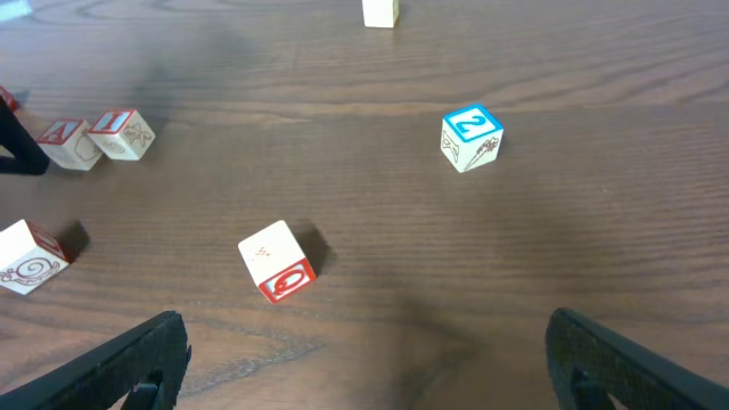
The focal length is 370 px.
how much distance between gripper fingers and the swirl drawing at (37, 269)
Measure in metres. 0.249 metres.
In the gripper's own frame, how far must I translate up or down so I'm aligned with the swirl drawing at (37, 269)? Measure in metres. Down: 0.064 metres.
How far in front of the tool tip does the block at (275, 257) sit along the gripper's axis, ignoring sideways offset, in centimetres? 10.2 centimetres.
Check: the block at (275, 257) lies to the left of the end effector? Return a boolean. True
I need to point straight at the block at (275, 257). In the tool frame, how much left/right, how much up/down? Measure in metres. Left: 0.048 metres and down: 0.042 metres.
